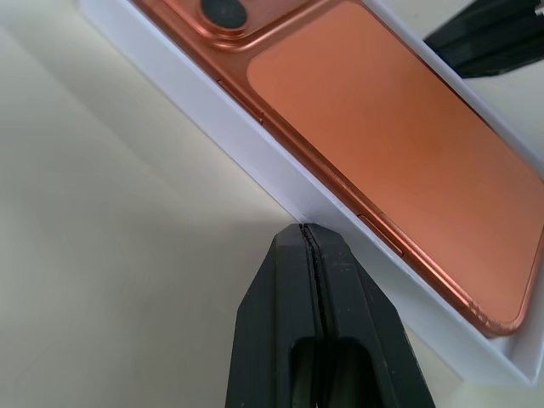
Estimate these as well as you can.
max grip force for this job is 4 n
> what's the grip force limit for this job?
4 n
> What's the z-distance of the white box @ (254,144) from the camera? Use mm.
By my estimate, the white box @ (254,144) is 91 mm from the camera.
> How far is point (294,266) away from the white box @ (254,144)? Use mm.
Between point (294,266) and the white box @ (254,144), the distance is 38 mm.
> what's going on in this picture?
an orange phone with a shiny metallic frame is lying back side up in an open white box. black gripper fingers reach in from the bottom edge, with their tip by the side of the box, and another dark pointed object shows at the top right.
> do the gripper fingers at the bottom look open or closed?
they look closed, with the fingers pressed together.
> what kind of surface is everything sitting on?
a plain, pale off-white surface
